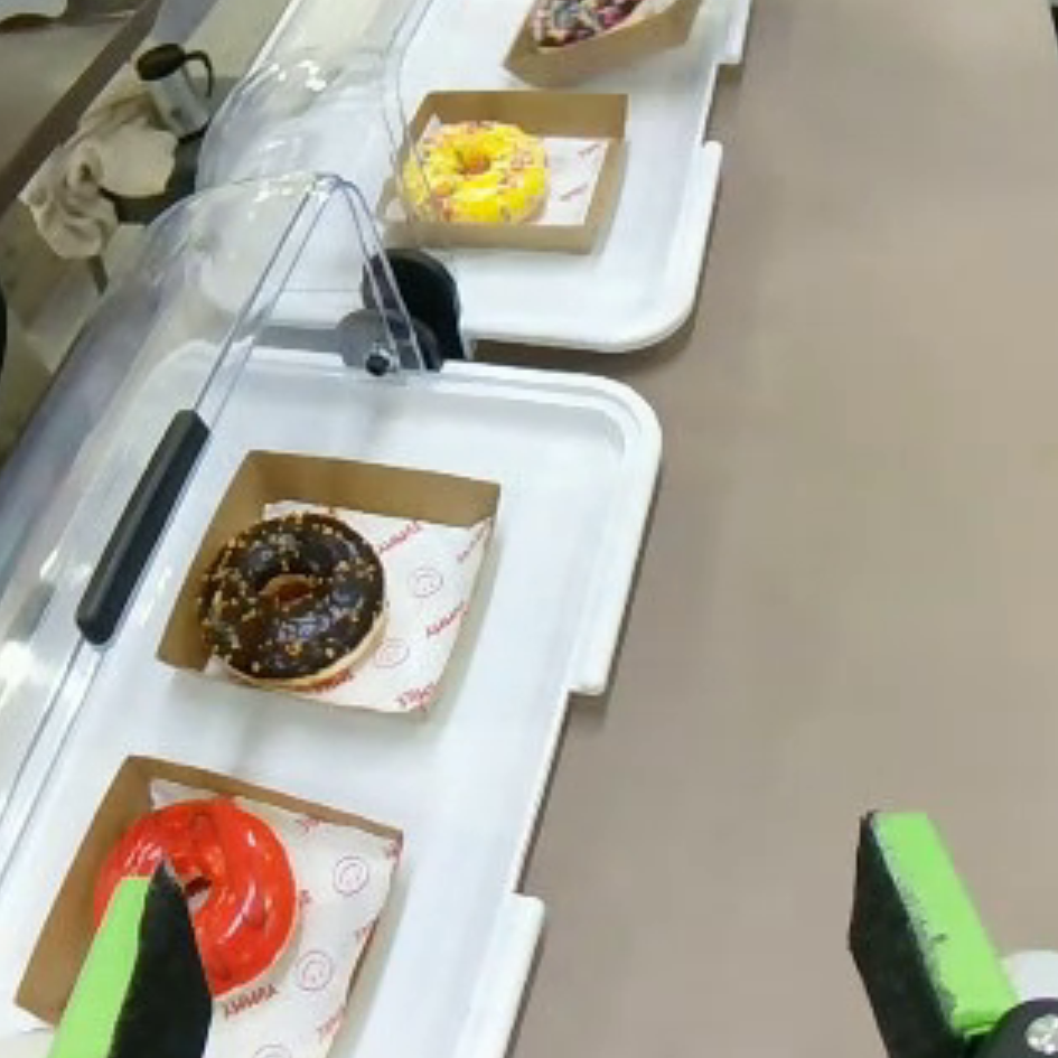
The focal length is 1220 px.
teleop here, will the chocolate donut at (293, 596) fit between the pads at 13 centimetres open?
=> Yes.
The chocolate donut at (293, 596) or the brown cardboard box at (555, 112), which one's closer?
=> The chocolate donut.
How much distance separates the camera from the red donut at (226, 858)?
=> Roughly 50.5 centimetres.
